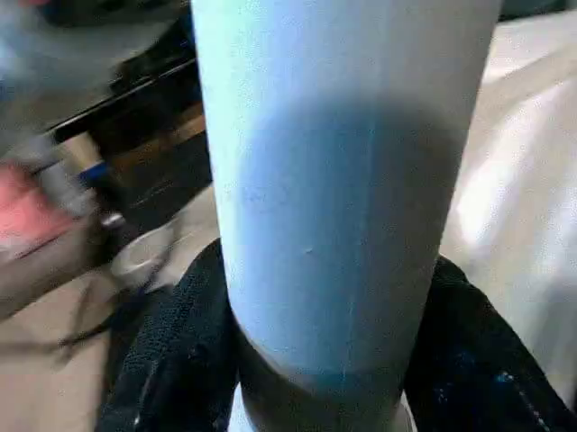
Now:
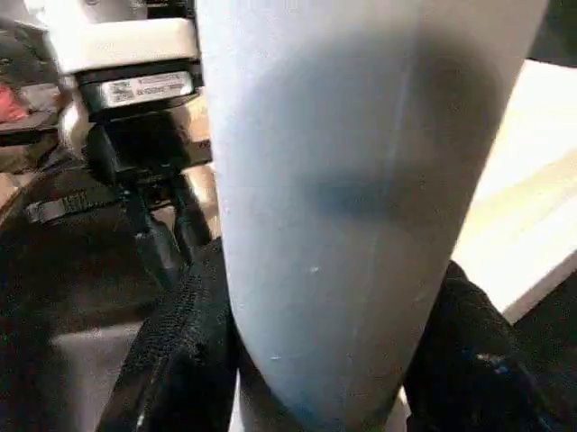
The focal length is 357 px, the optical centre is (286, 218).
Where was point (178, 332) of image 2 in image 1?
on the gripper
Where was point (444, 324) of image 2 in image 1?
on the gripper
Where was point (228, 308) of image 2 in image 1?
on the gripper
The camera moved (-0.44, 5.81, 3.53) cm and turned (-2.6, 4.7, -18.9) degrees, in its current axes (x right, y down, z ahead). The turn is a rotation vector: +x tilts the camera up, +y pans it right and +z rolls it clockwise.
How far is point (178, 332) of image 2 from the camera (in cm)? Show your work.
Match in image 1: it moves with the camera, so can't triangulate
Depth ≈ 6.1 cm
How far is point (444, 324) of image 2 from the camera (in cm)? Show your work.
Match in image 1: it moves with the camera, so can't triangulate
Depth ≈ 6.8 cm
